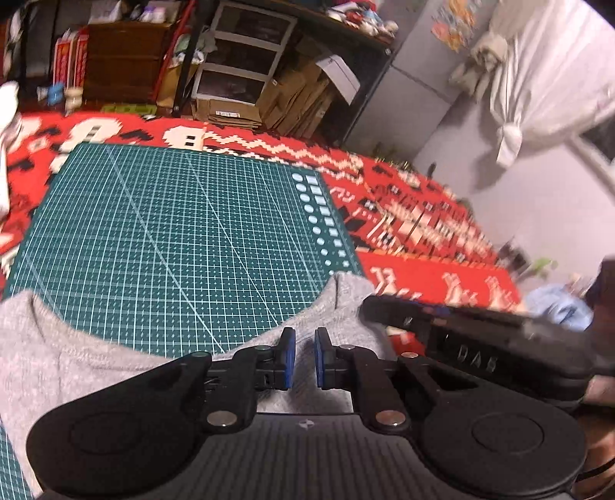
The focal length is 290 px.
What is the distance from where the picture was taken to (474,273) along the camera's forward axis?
363mm

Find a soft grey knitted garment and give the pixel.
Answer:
(50, 358)

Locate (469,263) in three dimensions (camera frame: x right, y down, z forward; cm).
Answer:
(23.7, -0.6, 37.3)

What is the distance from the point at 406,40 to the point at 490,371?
1.582 meters

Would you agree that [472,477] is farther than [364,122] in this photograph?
No

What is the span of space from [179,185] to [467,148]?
5.518 feet

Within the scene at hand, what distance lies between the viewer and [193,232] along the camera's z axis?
215mm

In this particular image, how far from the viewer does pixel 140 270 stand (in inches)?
6.90

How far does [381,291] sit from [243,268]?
0.129 metres

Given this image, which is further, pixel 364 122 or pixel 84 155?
pixel 364 122

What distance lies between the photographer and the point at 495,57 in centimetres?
90.5

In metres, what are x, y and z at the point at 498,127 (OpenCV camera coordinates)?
(1.024, -0.754, 1.145)

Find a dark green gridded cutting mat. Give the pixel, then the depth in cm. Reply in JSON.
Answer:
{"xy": [172, 239], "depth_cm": 20.3}

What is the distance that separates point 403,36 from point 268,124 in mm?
918

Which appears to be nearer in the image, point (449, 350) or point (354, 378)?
point (354, 378)

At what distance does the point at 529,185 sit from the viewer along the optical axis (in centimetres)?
105.5

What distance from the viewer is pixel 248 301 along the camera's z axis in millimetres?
198

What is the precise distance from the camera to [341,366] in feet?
0.335

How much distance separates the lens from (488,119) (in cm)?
122.3
